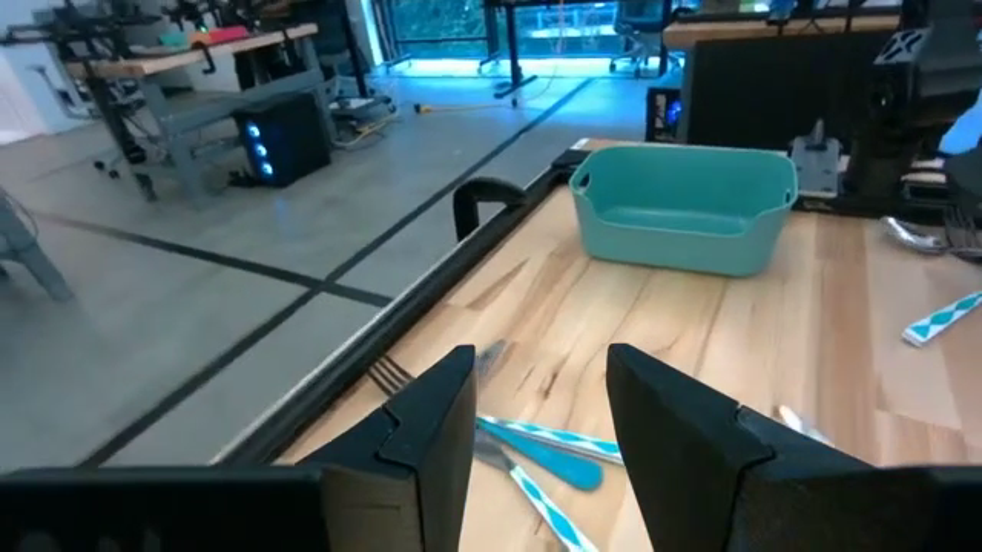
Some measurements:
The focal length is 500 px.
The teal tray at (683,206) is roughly 18.3 cm across.
